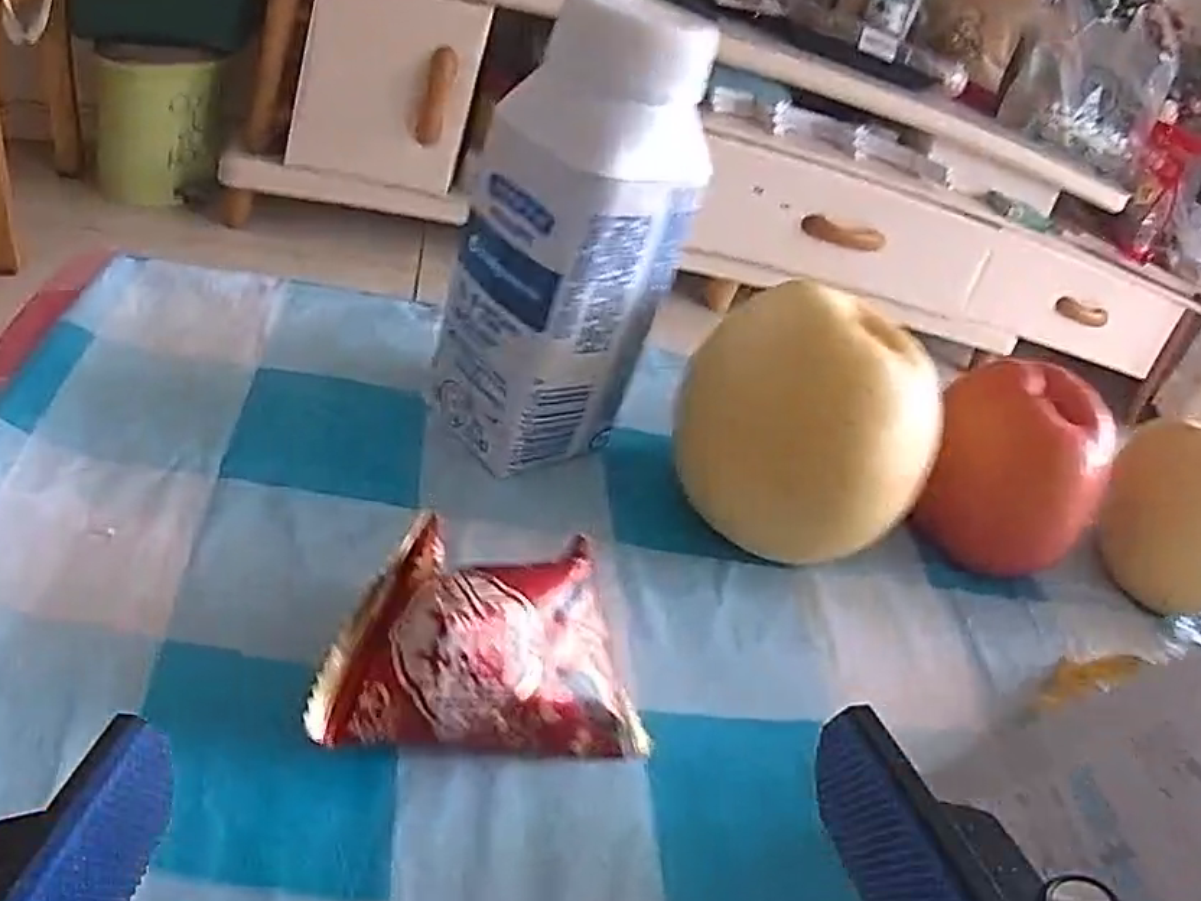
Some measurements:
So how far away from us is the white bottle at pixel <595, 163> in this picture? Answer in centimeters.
Roughly 19.9 cm from the viewpoint.
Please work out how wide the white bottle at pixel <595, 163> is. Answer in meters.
I'd estimate 0.058 m.
